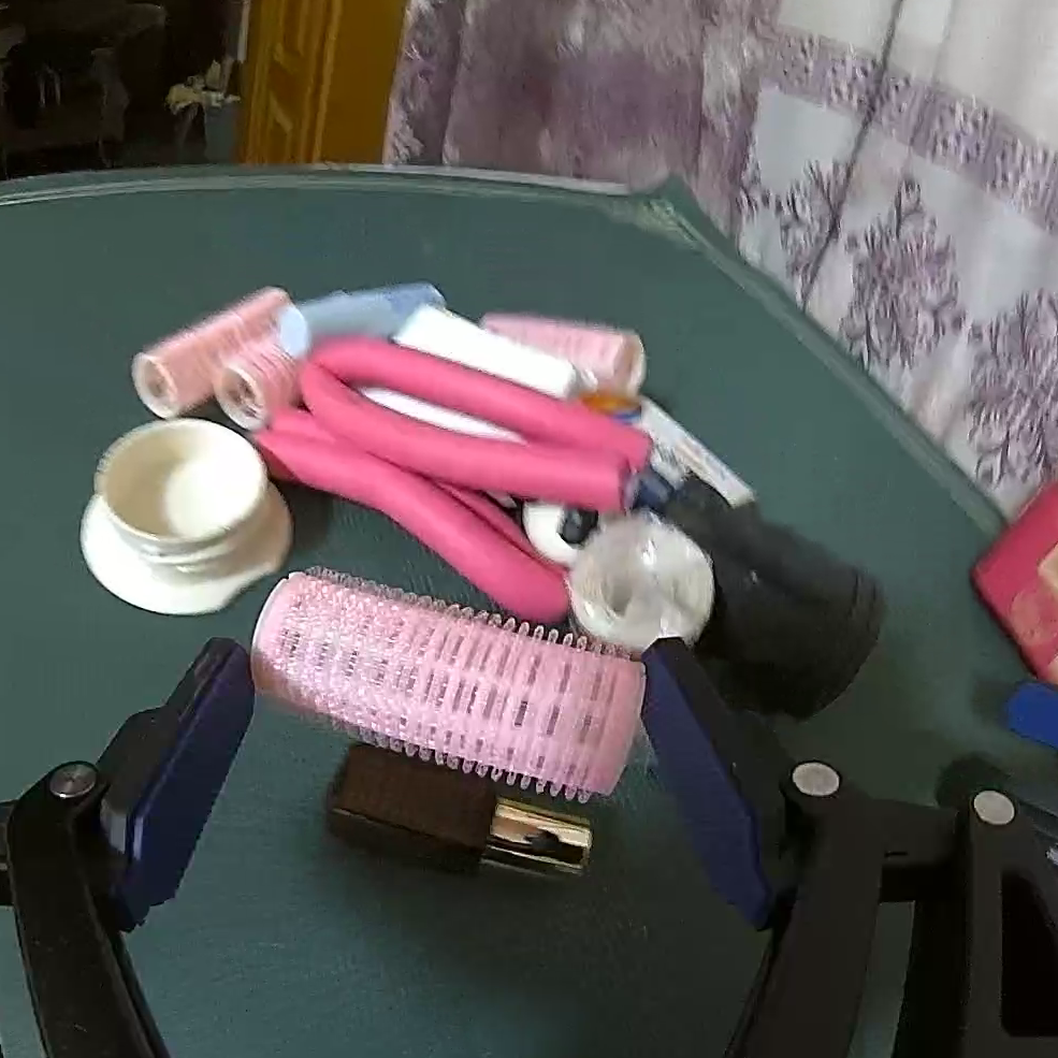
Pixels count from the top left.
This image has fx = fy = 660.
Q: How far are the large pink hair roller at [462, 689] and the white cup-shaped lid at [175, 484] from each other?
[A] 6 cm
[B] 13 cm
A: [B] 13 cm
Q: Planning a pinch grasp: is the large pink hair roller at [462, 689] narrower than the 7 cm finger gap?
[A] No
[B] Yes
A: [B] Yes
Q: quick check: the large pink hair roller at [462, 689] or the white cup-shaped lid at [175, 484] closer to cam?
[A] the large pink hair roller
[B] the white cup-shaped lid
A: [A] the large pink hair roller
